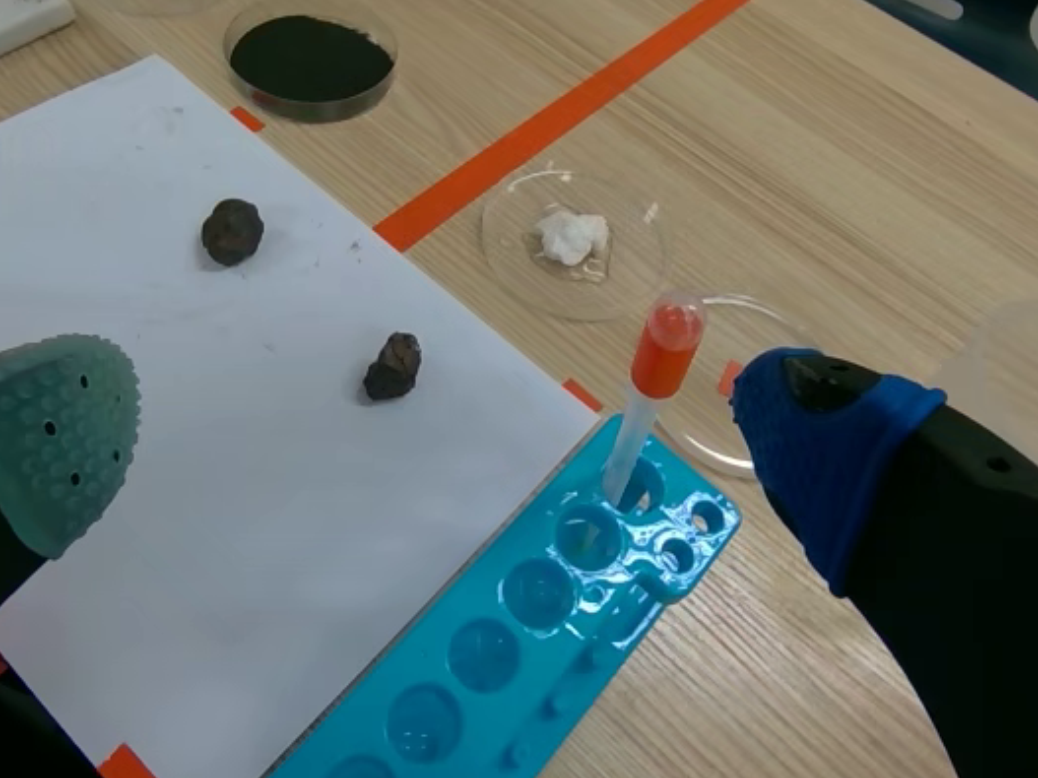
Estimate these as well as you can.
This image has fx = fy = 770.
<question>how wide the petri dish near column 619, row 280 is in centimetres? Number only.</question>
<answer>9.3</answer>
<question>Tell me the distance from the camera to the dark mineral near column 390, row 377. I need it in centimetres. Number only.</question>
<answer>30.6</answer>
